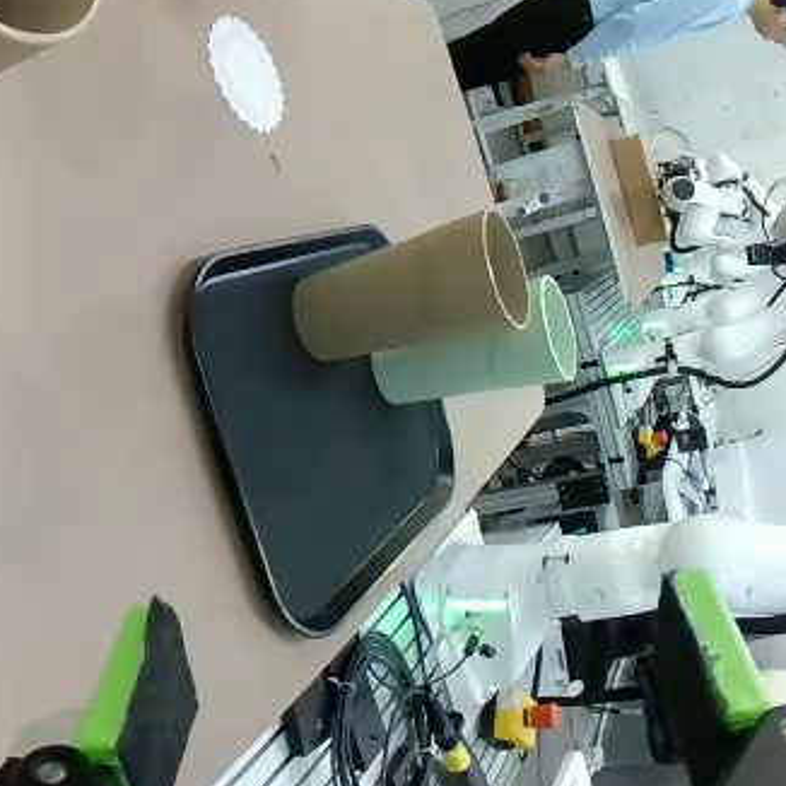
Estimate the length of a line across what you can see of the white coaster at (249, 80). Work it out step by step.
Physical size ≈ 9.6 cm
Edge pixels: (219, 21), (273, 129)
Apparent size = √((273 - 219)² + (129 - 21)²) = 121 px
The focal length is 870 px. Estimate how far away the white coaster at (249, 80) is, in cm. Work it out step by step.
Depth = focal length · physical size / apparent size = 870 · 9.6 / 121 = 69.0 cm
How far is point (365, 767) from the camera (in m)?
0.833
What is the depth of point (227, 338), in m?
0.560
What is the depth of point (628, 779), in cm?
372.5
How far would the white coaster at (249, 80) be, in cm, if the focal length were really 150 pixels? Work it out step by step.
Depth = focal length · physical size / apparent size = 150 · 9.6 / 121 = 11.9 cm
